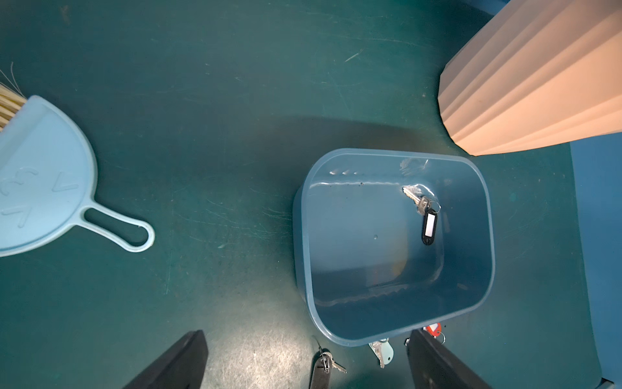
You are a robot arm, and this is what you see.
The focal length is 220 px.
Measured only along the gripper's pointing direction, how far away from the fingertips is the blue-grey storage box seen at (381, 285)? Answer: Approximately 14.1 cm.
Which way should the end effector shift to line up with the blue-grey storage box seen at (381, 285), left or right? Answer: Right.
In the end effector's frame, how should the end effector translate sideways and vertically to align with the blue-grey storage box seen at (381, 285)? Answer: Right: 9.3 cm; down: 11.9 cm.
